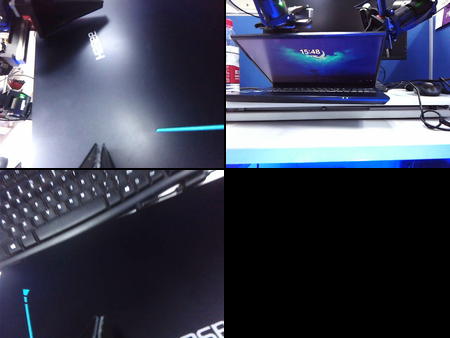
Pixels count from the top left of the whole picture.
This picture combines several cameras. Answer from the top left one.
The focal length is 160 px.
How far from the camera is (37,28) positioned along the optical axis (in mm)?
166

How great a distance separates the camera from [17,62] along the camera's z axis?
0.502 ft

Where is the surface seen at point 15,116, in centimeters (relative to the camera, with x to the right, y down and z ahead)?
(-28.2, 9.3, 45.8)

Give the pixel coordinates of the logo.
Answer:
(96, 45)

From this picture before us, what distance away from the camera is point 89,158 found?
0.261ft

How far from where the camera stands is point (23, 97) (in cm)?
46.9

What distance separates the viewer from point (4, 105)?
42.9 cm

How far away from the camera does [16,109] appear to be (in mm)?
449

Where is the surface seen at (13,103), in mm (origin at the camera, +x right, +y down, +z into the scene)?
(-281, 57, 446)

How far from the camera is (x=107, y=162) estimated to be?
0.08m

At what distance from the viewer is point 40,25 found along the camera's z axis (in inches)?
6.54
